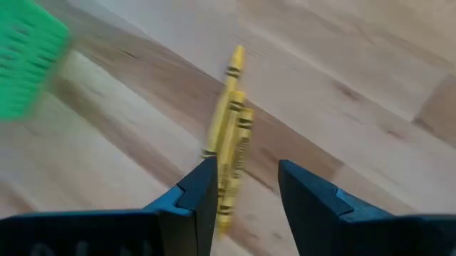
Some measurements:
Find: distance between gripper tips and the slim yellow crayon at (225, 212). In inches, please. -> 2.7in
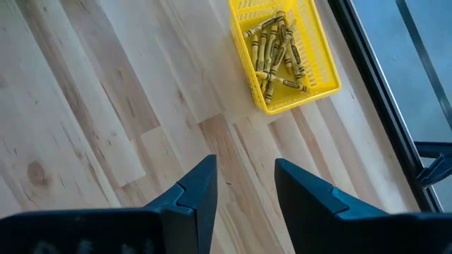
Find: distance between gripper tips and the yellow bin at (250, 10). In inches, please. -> 10.5in
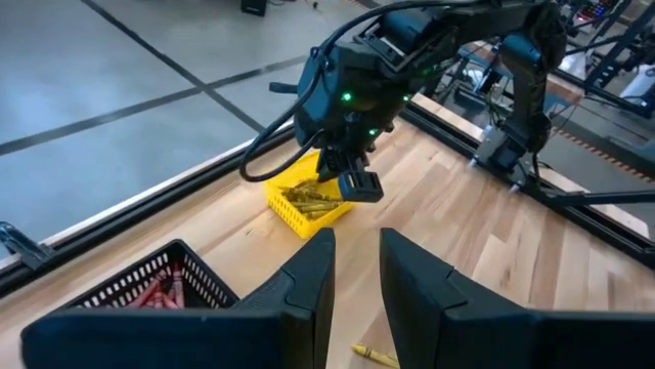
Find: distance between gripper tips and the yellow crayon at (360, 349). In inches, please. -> 13.6in
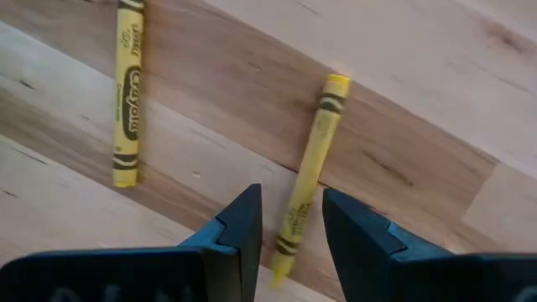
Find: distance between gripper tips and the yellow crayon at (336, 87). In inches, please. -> 1.8in
